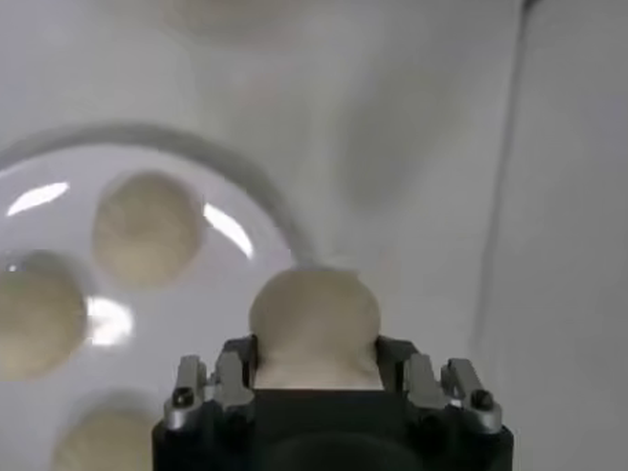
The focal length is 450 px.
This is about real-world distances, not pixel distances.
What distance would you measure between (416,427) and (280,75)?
0.388 metres

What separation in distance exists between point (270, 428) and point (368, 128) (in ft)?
1.332

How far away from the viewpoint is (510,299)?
16.23 inches

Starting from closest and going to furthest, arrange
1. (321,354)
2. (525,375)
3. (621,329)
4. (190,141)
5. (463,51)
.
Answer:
(321,354) → (621,329) → (525,375) → (190,141) → (463,51)

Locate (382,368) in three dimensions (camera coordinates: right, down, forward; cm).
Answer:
(3.2, 6.3, 21.3)

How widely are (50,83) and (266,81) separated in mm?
201

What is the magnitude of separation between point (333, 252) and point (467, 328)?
0.173 meters

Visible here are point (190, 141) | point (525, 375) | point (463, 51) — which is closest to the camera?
point (525, 375)

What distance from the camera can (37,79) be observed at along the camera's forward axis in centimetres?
39.9

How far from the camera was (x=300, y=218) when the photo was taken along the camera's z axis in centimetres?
47.8

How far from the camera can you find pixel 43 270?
1.308 feet

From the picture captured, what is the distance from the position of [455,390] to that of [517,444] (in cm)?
23.5

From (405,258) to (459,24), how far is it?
0.913 feet

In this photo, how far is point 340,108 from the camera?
1.593 feet

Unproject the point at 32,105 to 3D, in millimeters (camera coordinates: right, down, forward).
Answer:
(-256, -118, 398)

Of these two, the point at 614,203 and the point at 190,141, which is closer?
the point at 614,203

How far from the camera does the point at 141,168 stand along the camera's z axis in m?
0.427

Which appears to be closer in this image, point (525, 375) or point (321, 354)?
point (321, 354)

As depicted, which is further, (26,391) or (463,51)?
(463,51)

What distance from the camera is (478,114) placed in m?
0.539

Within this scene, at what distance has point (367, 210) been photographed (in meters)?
0.502

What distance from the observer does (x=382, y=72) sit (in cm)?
49.8

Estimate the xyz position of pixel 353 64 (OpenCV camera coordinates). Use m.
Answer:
(0.041, -0.182, 0.482)
